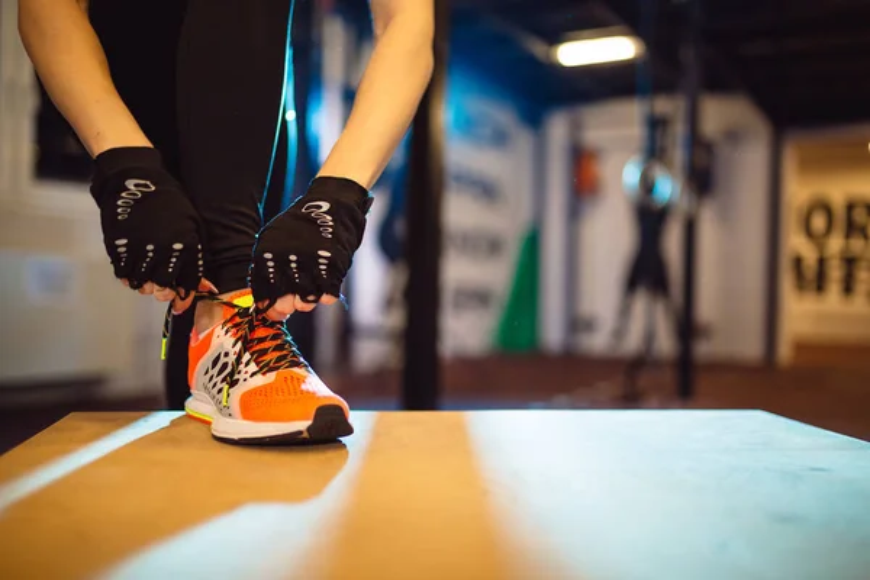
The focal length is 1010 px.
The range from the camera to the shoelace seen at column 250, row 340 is 1.106 meters.
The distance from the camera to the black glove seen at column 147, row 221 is 1.064 meters.
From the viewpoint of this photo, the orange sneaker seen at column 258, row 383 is 1.087 meters away.
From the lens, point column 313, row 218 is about 1.068 meters away.
